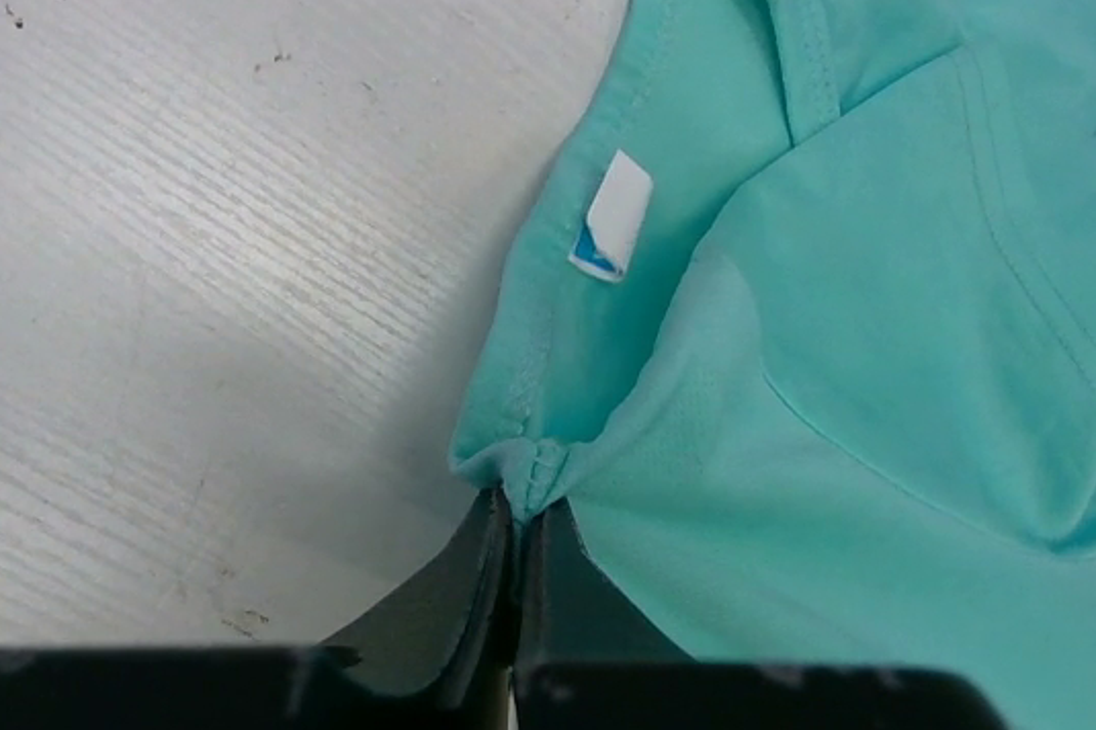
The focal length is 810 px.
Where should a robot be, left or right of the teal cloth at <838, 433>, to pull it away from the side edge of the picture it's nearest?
Left.
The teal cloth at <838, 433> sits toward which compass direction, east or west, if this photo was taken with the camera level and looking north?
East.
